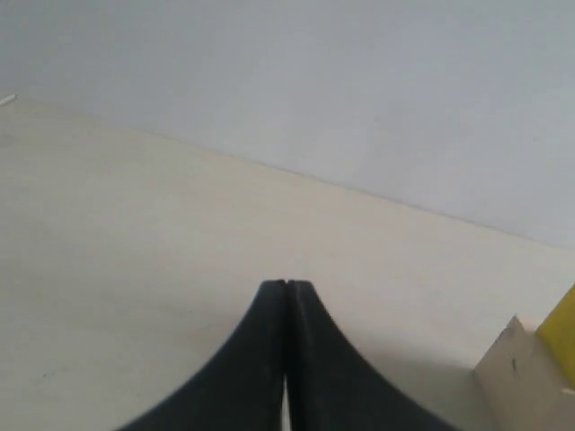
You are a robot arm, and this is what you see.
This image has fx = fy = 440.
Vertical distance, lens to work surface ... 29.8 centimeters
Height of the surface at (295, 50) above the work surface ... 18.3 centimeters
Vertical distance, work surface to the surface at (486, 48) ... 25.8 centimeters
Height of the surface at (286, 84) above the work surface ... 13.5 centimeters
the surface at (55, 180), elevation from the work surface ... 0.0 centimeters
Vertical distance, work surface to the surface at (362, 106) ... 13.5 centimeters
